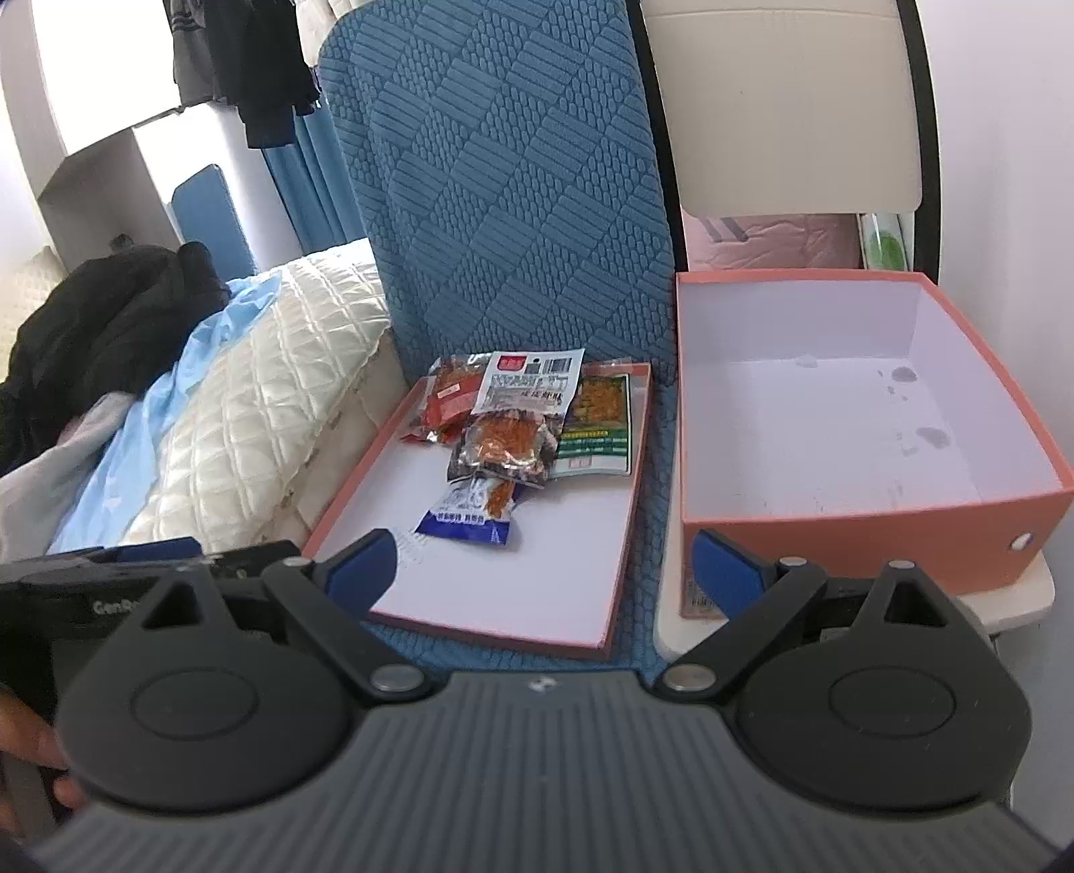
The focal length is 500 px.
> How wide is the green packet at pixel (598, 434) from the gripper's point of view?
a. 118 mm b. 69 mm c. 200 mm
b
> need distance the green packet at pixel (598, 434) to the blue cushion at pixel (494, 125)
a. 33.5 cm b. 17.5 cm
a
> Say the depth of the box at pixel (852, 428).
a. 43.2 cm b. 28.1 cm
a
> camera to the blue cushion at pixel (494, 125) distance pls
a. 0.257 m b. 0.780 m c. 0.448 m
c
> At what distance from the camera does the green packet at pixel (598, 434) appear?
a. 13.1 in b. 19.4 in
b
